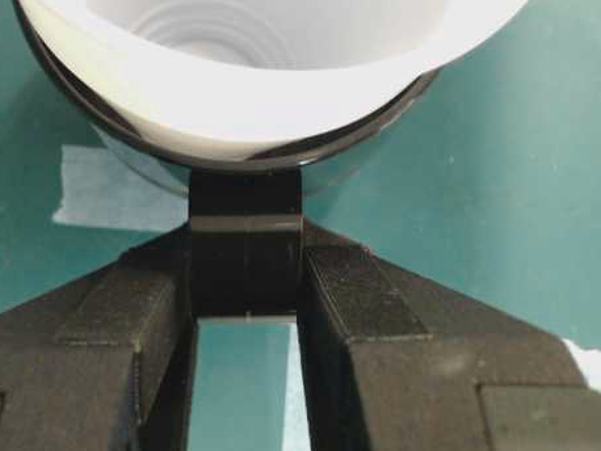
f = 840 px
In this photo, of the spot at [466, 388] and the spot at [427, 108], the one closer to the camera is the spot at [466, 388].
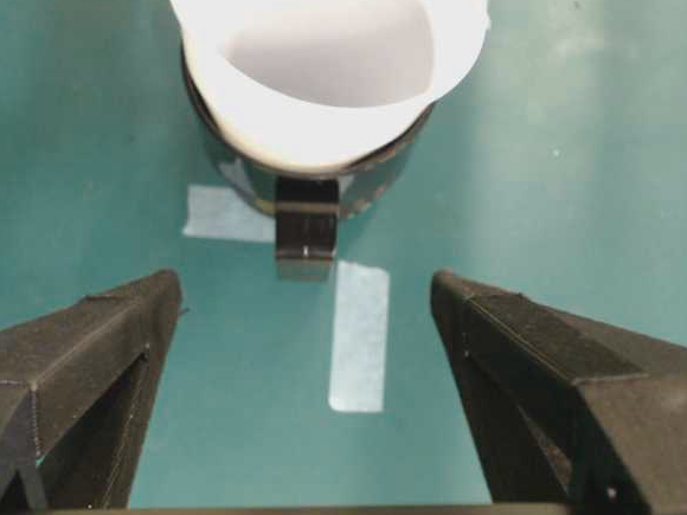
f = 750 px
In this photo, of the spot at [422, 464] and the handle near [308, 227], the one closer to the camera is the handle near [308, 227].
